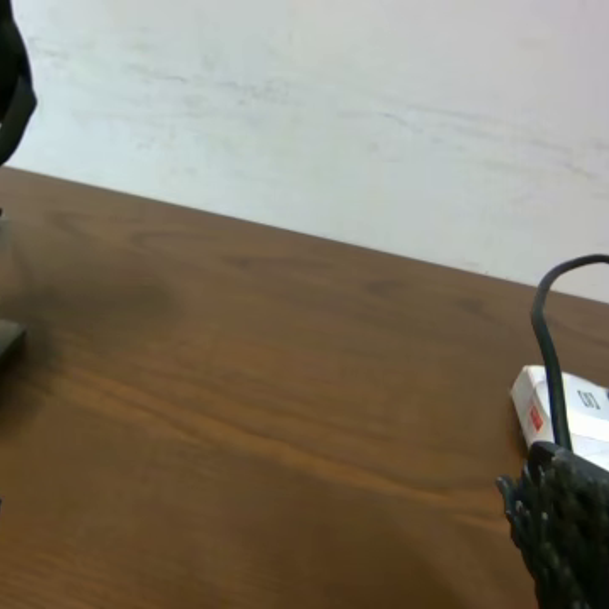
To slide the strip at x=591, y=415 toward the centre of the photo, which side of it should I push, left or right?
Answer:
right
If the robot turns its camera a little to the right, does the strip at x=591, y=415 move toward the middle of the view?
Answer:
yes
